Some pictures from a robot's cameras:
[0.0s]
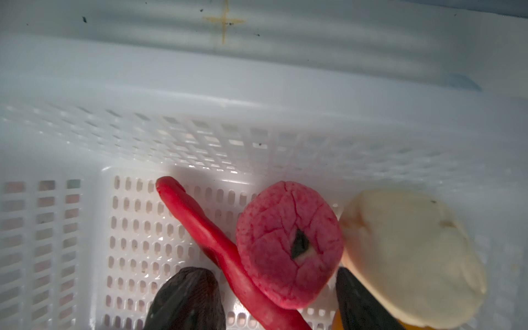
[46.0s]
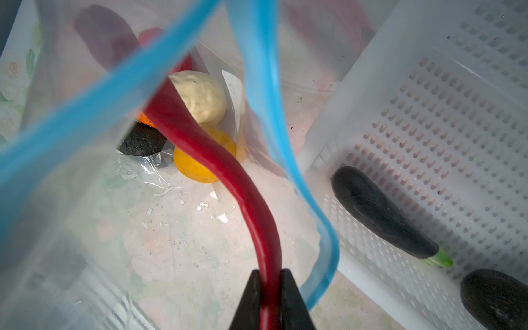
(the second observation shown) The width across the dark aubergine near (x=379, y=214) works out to 0.035 metres.
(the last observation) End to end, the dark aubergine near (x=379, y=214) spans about 0.146 metres.
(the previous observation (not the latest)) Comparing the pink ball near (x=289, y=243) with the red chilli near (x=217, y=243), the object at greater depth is the red chilli.
